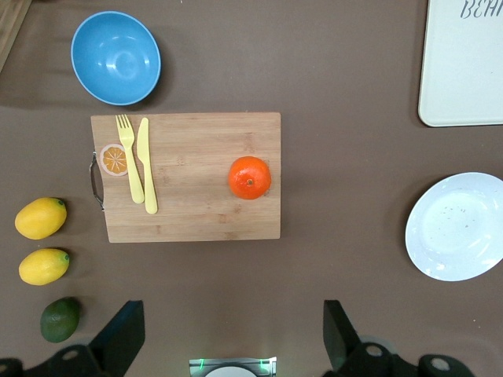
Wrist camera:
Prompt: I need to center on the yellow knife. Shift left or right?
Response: left

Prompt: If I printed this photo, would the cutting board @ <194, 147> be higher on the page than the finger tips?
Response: yes

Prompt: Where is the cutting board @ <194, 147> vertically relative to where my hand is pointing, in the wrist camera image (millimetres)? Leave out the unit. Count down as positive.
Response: -108

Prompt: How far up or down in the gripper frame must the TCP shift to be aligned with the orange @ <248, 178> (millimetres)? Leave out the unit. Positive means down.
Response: -54

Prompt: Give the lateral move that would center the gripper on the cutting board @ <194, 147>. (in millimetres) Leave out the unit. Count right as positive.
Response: -96

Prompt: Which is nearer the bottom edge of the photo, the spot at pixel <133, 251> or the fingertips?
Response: the fingertips

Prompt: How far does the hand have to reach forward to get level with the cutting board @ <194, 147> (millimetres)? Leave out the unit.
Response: 385

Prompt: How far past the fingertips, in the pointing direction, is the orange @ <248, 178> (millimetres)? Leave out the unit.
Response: 339

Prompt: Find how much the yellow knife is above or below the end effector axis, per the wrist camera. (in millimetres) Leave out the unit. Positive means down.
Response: -112

